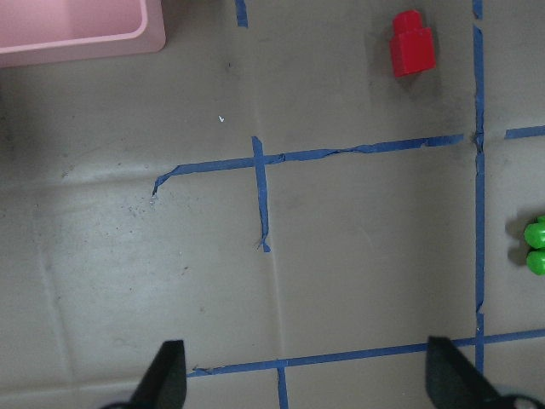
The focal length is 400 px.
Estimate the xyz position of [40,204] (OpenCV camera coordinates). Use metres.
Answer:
(-0.250, -0.001, 0.423)

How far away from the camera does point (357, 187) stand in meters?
0.43

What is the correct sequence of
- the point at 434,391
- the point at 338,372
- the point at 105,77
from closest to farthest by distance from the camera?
the point at 434,391, the point at 105,77, the point at 338,372

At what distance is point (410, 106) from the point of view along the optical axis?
41.5 cm

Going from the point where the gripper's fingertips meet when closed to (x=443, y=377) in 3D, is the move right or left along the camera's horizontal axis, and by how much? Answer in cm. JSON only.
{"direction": "right", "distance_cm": 4.4}

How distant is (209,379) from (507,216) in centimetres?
39.0

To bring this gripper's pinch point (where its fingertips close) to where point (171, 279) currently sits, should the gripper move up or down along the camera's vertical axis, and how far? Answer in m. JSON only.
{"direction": "down", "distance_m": 0.026}

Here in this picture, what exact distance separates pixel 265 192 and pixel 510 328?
33.4 cm

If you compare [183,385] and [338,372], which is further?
[338,372]

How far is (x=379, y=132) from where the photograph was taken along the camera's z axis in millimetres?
419

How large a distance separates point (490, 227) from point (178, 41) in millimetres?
389

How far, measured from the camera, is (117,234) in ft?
1.42

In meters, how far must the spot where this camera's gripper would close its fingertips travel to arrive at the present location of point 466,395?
0.06

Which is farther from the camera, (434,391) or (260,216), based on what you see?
(260,216)

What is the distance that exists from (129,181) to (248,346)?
0.23m

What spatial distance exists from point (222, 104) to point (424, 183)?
232 mm

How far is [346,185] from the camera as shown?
1.408 ft

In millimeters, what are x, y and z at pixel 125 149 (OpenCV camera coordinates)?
(-156, -58, 415)

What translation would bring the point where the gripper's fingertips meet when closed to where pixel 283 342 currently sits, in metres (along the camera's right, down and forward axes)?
(-0.001, 0.104, 0.303)

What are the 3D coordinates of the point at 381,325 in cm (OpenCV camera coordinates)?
(12.6, 14.1, 46.2)

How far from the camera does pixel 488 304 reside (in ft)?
1.51

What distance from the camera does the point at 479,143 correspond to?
0.42 meters

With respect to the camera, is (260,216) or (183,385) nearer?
(183,385)

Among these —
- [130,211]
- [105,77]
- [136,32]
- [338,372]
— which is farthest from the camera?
[338,372]

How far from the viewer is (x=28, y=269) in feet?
1.43

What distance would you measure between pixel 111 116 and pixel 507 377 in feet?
1.80

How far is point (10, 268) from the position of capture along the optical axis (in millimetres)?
436
